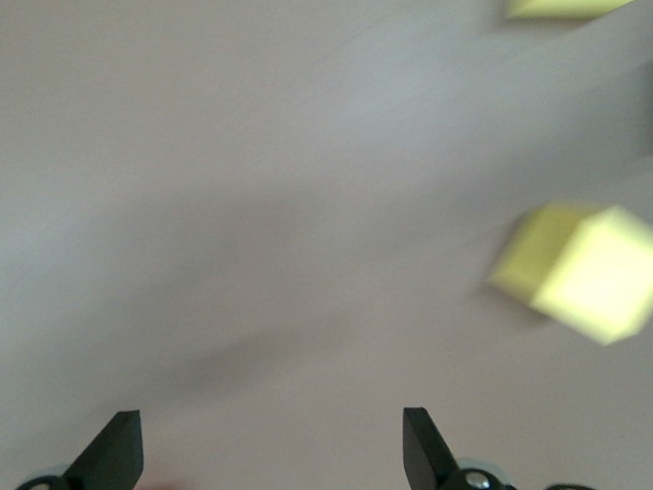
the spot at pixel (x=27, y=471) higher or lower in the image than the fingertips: Lower.
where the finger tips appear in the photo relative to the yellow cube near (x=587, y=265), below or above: Below.
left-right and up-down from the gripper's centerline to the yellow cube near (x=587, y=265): 18 centimetres right / 4 centimetres up.
